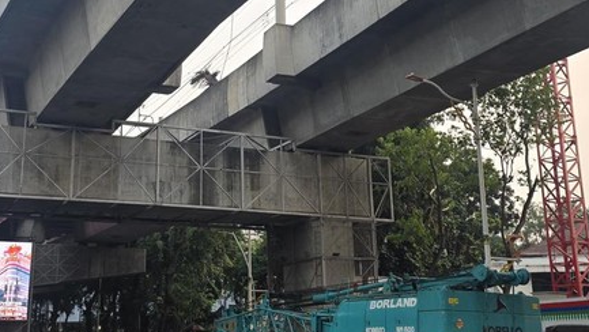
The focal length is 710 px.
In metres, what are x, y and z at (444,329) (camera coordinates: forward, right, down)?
(13.21, 2.75, 3.01)

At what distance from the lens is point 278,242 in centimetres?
2854

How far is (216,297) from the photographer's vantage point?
58332 mm

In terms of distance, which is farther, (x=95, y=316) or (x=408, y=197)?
(x=95, y=316)

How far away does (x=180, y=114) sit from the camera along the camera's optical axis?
31682 millimetres

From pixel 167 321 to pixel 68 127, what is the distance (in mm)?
41887

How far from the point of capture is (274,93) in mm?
24509

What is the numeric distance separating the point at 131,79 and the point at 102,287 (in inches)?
2019

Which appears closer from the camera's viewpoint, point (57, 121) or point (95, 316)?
point (57, 121)

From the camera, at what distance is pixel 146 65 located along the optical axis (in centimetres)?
1801

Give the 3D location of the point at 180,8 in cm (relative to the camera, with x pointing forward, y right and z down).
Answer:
(1505, -242, -332)

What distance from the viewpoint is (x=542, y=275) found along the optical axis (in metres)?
60.0

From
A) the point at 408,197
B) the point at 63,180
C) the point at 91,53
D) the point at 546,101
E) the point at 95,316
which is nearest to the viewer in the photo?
the point at 91,53

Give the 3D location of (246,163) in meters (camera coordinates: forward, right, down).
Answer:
(25.44, -1.70, -0.07)

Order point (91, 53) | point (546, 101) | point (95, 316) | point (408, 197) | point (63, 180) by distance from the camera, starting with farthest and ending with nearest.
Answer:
point (95, 316) → point (408, 197) → point (546, 101) → point (63, 180) → point (91, 53)

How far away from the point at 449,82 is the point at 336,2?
378 cm

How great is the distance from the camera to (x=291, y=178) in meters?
25.9

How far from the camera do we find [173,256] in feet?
176

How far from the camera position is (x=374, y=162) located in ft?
95.7

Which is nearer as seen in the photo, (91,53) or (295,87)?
(91,53)

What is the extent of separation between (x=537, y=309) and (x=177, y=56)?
10.0 m

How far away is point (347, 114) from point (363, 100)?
1.13 m

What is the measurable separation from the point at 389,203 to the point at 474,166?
17.4ft
